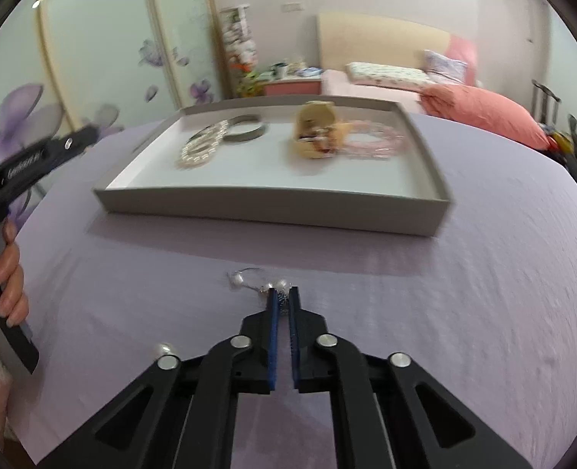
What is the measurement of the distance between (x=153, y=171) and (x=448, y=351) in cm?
33.9

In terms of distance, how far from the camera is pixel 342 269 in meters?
0.146

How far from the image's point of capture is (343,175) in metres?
0.208

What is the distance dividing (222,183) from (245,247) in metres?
0.086

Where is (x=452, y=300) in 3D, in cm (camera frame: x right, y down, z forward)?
(10.6, 4.2, 12.1)

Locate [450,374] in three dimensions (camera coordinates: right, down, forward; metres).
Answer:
(0.091, 0.078, 0.091)

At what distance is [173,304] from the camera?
0.138m

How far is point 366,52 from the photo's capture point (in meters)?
1.477

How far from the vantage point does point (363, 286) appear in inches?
5.39

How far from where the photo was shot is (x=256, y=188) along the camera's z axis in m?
0.149

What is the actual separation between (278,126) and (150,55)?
4.372 ft

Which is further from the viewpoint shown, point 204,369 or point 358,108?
point 358,108

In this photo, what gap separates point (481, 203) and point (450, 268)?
0.101 m

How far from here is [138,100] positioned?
0.924m

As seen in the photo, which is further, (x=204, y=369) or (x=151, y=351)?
(x=151, y=351)

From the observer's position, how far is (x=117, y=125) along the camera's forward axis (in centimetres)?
82.5

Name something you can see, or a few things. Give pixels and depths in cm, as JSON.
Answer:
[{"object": "tray", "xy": [268, 206], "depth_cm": 16.0}, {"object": "loose pearl", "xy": [164, 348], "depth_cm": 11.8}]
